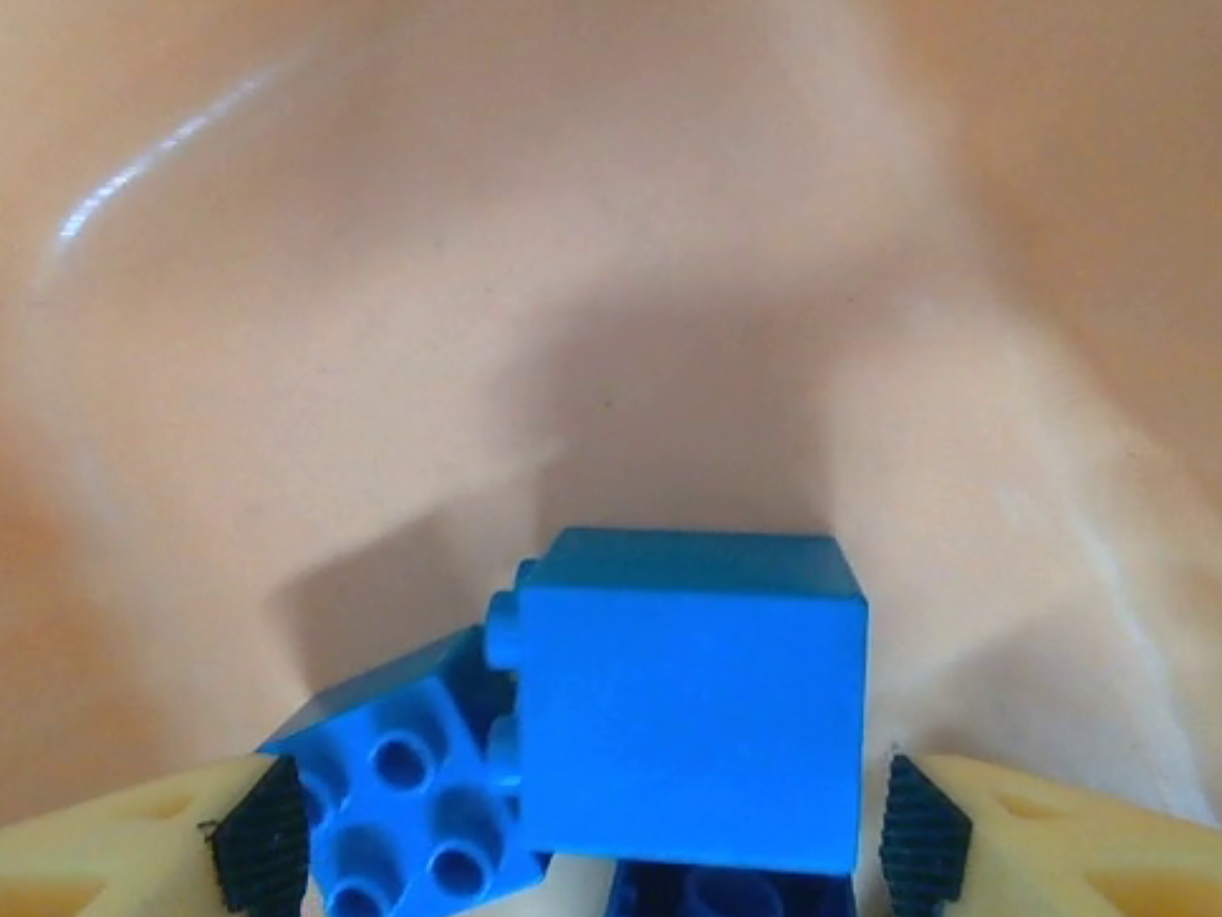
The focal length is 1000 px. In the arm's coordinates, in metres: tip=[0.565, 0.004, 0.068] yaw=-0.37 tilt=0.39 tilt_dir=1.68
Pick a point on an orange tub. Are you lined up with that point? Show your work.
Orange tub: pixel (541, 193)
Spot straight below the gripper: (624, 734)
Error right in the picture: about -0.017 m
Error up in the picture: about 0.062 m
Picture right, in the arm's axes = (cos(yaw), sin(yaw)) = (cos(-0.37), sin(-0.37)) = (0.932, -0.362)
Picture up, in the arm's axes = (-sin(yaw), cos(yaw)) = (0.362, 0.932)
Move = error right * picture right + error up * picture up = -0.017 * (0.932, -0.362) + 0.062 * (0.362, 0.932) = (0.007, 0.064) m
Goal = tip + move = (0.565, 0.004) + (0.007, 0.064) = (0.572, 0.068) m
Length of the move = sqrt(0.007^2 + 0.064^2) = 0.064 m
Lined up (within 0.02 m)? 0.064 >= 0.02, so no
